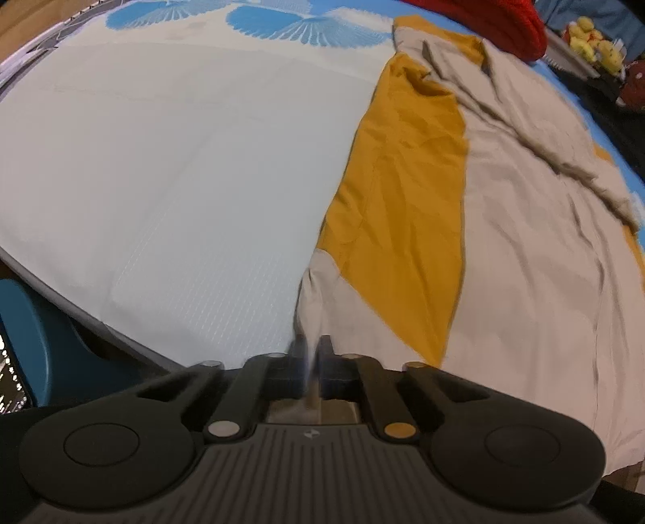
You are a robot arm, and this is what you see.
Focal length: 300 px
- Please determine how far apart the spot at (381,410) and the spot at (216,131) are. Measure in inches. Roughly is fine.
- Somewhere around 10 inches.
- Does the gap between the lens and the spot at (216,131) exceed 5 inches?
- yes
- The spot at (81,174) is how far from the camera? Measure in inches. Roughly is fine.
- The camera is 8 inches from the spot at (81,174).
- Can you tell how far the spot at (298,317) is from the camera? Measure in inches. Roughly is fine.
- 7 inches, roughly.
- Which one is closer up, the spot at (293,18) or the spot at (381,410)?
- I'd say the spot at (381,410).
